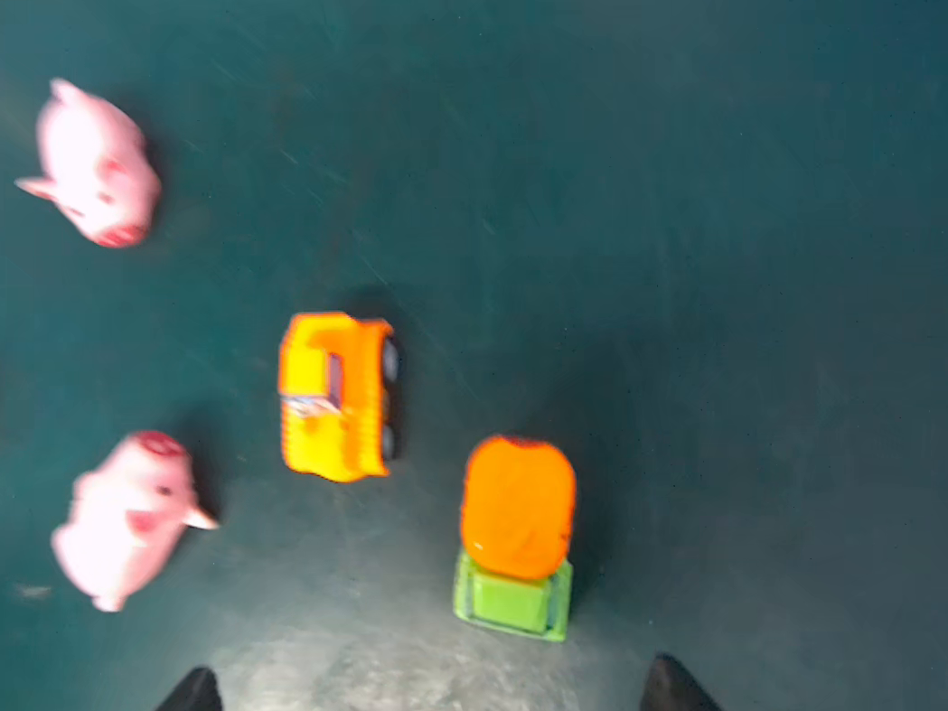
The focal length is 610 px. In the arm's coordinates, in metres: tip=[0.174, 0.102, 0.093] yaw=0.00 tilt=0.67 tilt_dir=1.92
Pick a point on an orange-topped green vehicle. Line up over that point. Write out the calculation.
Orange-topped green vehicle: pixel (521, 489)
Going straight down, the gripper lands at: (467, 609)
Offset right in the picture ≈ 0.015 m
Offset up in the picture ≈ 0.027 m
Picture right, in the arm's axes = (cos(yaw), sin(yaw)) = (cos(0.00), sin(0.00)) = (1.000, 0.000)
Picture up, in the arm's axes = (-sin(yaw), cos(yaw)) = (0.000, 1.000)
Move = offset right × picture right + offset up × picture up = 0.015 × (1.000, 0.000) + 0.027 × (0.000, 1.000) = (0.015, 0.027) m
Target = tip + move = (0.174, 0.102) + (0.015, 0.027) = (0.189, 0.129) m
Distance to move = √(0.015² + 0.027²) = 0.031 m
Lined up before the move (within 0.02 m)? 0.031 ≥ 0.02, so no
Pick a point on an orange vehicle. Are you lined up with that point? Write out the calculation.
Orange vehicle: pixel (341, 353)
Going straight down, the gripper lands at: (467, 609)
Offset right in the picture ≈ -0.035 m
Offset up in the picture ≈ 0.061 m
Picture right, in the arm's axes = (cos(yaw), sin(yaw)) = (cos(0.00), sin(0.00)) = (1.000, 0.000)
Picture up, in the arm's axes = (-sin(yaw), cos(yaw)) = (0.000, 1.000)
Move = offset right × picture right + offset up × picture up = -0.035 × (1.000, 0.000) + 0.061 × (0.000, 1.000) = (-0.035, 0.061) m
Target = tip + move = (0.174, 0.102) + (-0.035, 0.061) = (0.139, 0.163) m
Distance to move = √((-0.035)² + 0.061²) = 0.070 m
Lined up (within 0.02 m)? 0.070 ≥ 0.02, so no
